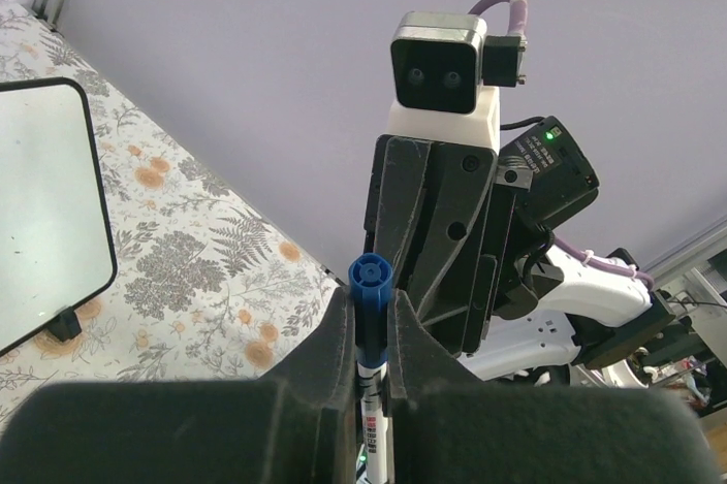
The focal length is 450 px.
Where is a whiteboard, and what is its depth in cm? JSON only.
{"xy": [28, 262], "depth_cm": 37.2}
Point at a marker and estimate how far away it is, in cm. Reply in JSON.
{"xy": [369, 269], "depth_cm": 12.7}
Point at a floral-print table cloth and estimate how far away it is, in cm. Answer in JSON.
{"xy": [211, 305], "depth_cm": 57.0}
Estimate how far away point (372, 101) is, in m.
0.713
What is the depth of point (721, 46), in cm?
57.8
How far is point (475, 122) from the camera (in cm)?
21.8
